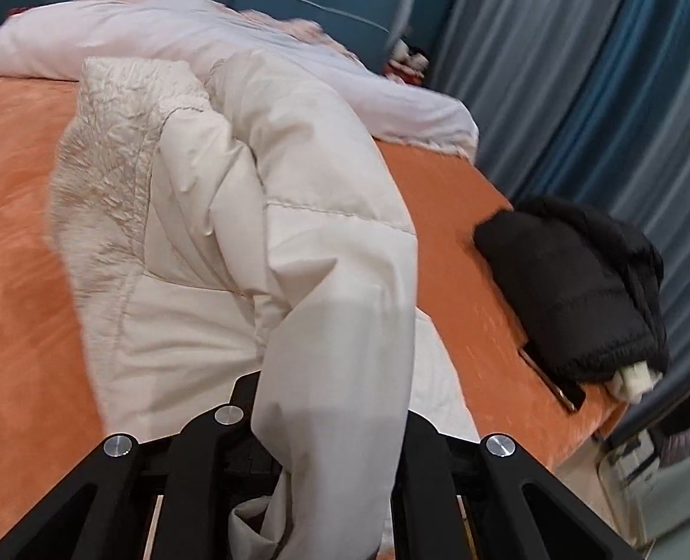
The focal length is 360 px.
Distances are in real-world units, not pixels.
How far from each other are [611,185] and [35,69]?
2.001m

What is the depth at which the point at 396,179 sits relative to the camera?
88.3 centimetres

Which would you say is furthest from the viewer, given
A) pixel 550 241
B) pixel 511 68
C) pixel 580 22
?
pixel 511 68

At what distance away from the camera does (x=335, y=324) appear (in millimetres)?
72

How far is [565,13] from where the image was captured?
112.3 cm

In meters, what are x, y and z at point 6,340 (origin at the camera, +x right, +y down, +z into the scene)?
(-0.334, 0.069, 0.241)

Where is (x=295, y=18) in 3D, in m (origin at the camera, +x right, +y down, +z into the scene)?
(-0.220, -1.287, 1.445)

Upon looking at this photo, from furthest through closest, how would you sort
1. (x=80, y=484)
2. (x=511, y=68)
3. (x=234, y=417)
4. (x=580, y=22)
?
(x=511, y=68)
(x=580, y=22)
(x=234, y=417)
(x=80, y=484)

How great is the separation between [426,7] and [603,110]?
4.292 ft

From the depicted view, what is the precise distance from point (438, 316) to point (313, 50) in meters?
1.074

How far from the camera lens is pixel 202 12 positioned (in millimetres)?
866

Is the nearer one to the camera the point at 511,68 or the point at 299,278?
the point at 299,278

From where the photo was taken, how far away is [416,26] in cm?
184.0

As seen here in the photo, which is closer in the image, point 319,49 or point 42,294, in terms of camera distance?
point 42,294

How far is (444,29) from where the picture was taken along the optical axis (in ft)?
6.161

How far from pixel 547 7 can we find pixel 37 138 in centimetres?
206.2

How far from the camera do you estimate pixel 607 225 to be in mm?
579

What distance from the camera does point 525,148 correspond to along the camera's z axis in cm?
152.1

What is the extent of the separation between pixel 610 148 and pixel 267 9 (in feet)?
5.484

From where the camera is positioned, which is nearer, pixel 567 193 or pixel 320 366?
pixel 320 366

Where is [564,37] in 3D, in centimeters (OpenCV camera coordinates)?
(106.1, -109.2, 117.7)

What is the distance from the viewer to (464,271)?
2.252ft

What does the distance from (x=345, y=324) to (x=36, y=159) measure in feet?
2.155
